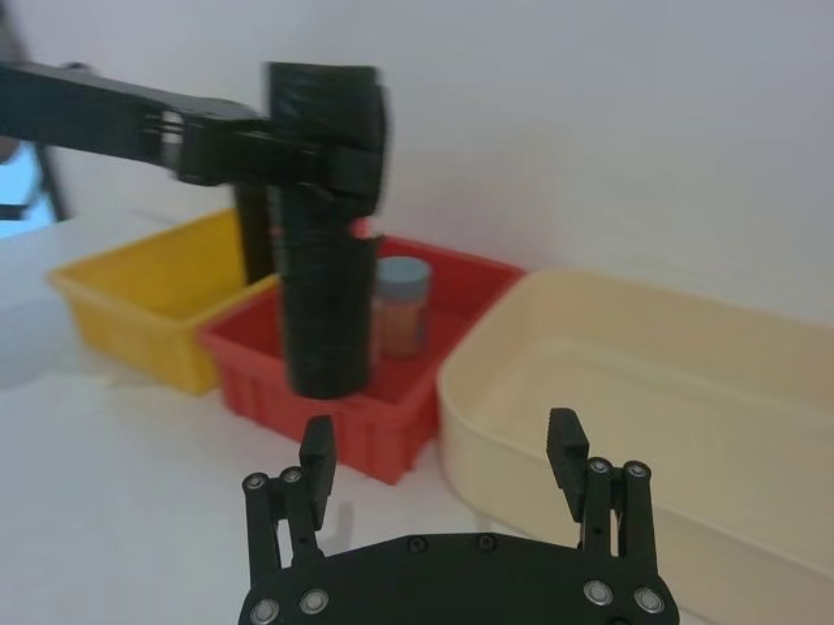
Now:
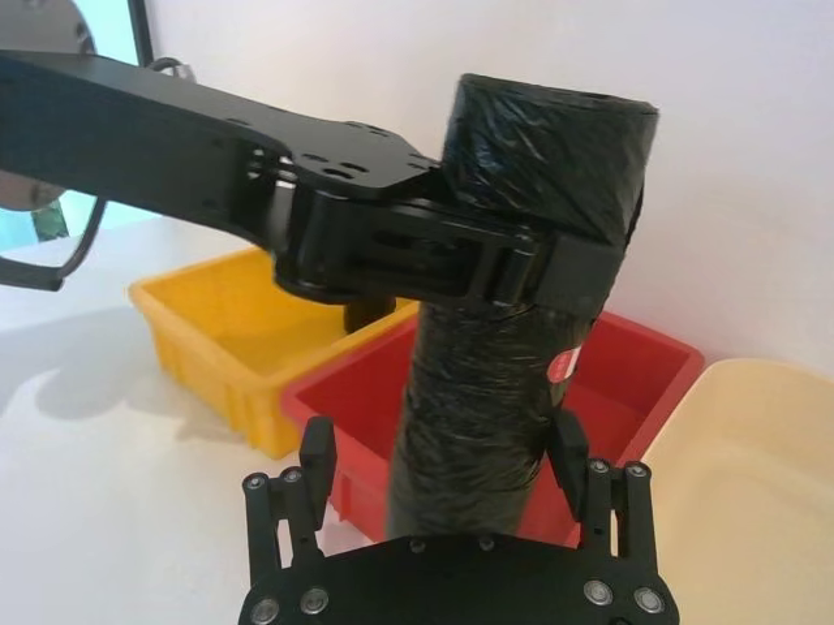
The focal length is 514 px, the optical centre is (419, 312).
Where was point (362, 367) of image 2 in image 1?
[260, 307]
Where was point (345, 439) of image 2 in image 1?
[251, 348]
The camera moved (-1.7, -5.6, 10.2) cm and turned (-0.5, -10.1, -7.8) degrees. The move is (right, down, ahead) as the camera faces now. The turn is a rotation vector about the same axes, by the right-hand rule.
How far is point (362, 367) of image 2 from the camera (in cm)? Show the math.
Match in image 1: (260, 307)
Lens distortion: small
Without the rotation = (260, 307) rotated by (0.5, 10.1, 7.8) degrees = (357, 288)
Shift in y = 288 - 367 = -79 px
Pixels from centre = 288 - 312 = -24 px
Depth = (focal length * move down - pixels from centre * move ahead) / shift = (514 * (-5.6) - (-24) * 10.2) / (-79) = (-2878.4 - (-244.8)) / (-79) = -2633.6 / (-79) = 33.3 cm
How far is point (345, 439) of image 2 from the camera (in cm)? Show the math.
Match in image 1: (251, 348)
Lens distortion: small
Without the rotation = (251, 348) rotated by (0.5, 10.1, 7.8) degrees = (344, 326)
Shift in y = 326 - 439 = -113 px
Pixels from centre = 326 - 312 = 14 px
Depth = (focal length * move down - pixels from centre * move ahead) / shift = (514 * (-5.6) - 14 * 10.2) / (-113) = (-2878.4 - 142.8) / (-113) = -3021.2 / (-113) = 26.7 cm
